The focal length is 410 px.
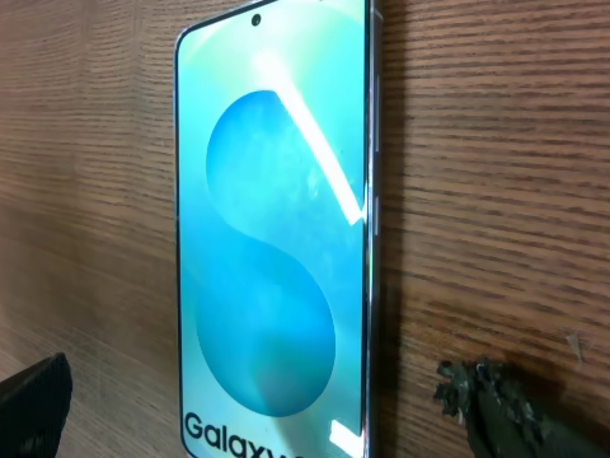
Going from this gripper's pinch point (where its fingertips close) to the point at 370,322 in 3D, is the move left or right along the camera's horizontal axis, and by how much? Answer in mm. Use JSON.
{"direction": "right", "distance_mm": 25}

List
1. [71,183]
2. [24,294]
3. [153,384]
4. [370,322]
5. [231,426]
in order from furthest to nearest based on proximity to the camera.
[24,294], [71,183], [153,384], [231,426], [370,322]

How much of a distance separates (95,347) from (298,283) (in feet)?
0.375

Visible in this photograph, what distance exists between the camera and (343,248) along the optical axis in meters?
0.106

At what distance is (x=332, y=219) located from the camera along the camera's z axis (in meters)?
0.107

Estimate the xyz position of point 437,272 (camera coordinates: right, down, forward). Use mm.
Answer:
(33, 11, 105)

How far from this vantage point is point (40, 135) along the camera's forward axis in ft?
0.620

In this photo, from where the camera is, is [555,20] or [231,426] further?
[231,426]

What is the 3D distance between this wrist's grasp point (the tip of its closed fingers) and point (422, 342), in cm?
4.1

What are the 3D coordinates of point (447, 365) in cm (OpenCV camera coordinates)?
(3.5, 3.4, 10.4)

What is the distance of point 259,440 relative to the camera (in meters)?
0.121

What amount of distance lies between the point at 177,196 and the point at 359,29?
0.076 meters

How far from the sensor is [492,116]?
0.321ft

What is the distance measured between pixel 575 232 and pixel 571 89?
0.098 ft

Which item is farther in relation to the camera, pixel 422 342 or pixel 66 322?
pixel 66 322

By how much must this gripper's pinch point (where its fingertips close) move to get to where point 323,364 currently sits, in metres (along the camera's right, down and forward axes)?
(0.013, 0.001, 0.016)

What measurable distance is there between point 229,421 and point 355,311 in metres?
0.058

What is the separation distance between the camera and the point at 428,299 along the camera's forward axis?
0.349 feet

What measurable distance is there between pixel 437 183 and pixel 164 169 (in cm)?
9.6

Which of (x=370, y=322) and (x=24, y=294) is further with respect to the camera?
(x=24, y=294)

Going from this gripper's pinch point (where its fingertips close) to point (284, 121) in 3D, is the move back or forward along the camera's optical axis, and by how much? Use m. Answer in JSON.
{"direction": "forward", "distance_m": 0.019}

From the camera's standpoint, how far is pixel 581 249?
91 millimetres

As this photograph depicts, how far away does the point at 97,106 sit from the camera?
167mm

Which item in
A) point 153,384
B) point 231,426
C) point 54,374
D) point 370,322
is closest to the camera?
point 54,374

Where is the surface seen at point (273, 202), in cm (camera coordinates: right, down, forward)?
(-0.9, -0.7, 11.6)

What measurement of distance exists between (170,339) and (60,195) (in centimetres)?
9.1

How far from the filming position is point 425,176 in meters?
0.106
